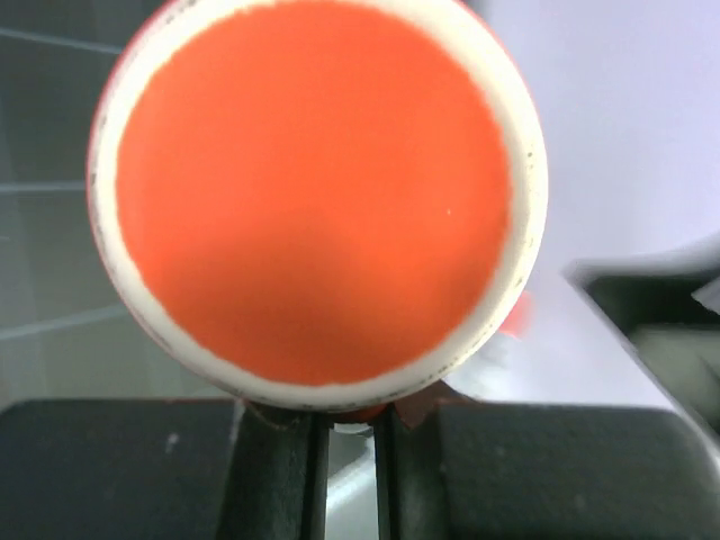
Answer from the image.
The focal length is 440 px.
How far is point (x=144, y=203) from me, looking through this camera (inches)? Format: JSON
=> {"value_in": 2.9}
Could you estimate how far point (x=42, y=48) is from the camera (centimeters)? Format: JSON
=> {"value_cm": 32.7}
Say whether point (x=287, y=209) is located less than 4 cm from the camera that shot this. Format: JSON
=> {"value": false}
